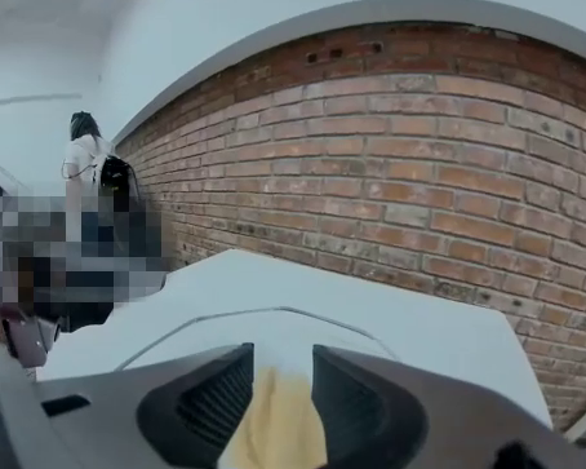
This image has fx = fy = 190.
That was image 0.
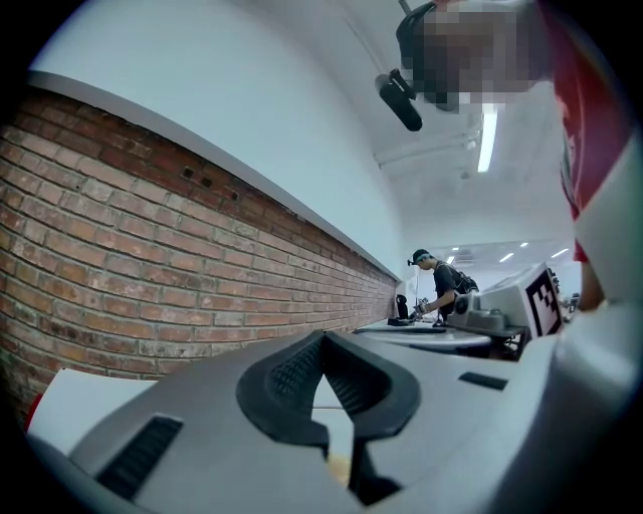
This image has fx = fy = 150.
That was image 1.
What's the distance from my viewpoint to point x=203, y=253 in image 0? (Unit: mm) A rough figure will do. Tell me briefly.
Looks like 1025 mm.
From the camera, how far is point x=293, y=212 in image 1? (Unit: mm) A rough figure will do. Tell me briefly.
Roughly 802 mm from the viewpoint.
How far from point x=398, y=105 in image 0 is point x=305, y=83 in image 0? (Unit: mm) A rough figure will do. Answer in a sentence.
The distance is about 295 mm.
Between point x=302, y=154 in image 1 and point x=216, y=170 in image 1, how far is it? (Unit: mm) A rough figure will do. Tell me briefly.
Approximately 415 mm.
